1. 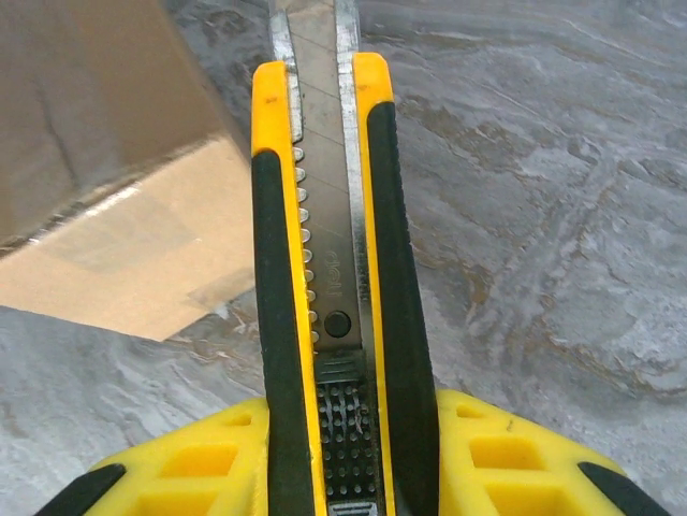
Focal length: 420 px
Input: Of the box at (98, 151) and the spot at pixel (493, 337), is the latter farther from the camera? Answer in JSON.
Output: {"value": true}
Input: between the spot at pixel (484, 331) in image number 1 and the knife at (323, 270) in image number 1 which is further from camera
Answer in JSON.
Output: {"value": "spot at pixel (484, 331) in image number 1"}
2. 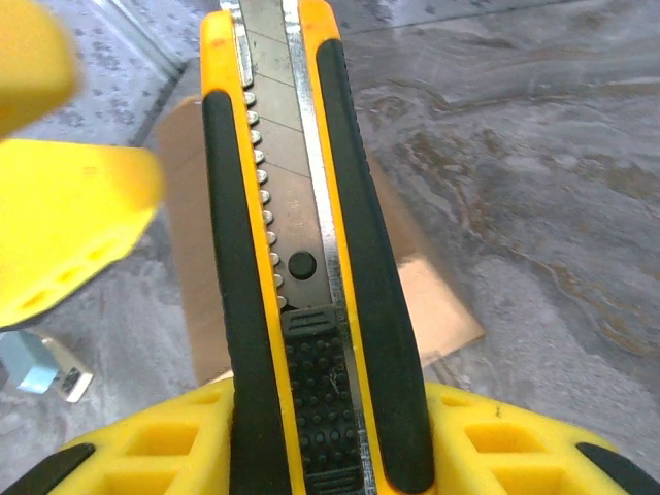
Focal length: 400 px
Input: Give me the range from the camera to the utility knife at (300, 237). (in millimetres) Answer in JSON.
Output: {"value_mm": 77}
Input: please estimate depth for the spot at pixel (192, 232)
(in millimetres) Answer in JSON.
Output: {"value_mm": 253}
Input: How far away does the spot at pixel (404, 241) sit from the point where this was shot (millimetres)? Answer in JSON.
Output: {"value_mm": 177}
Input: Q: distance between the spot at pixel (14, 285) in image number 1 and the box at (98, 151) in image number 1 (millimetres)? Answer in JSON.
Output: {"value_mm": 70}
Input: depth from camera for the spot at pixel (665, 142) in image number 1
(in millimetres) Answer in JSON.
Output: {"value_mm": 338}
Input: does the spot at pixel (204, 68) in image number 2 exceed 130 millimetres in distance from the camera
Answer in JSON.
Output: {"value": false}
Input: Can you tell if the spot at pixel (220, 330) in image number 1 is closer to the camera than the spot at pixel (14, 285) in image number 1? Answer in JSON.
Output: {"value": false}
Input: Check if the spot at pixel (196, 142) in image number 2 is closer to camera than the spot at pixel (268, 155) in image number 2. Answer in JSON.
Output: {"value": false}
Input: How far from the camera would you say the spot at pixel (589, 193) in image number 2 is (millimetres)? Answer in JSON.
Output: {"value_mm": 318}
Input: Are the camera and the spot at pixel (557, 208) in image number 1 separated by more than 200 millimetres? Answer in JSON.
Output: {"value": true}
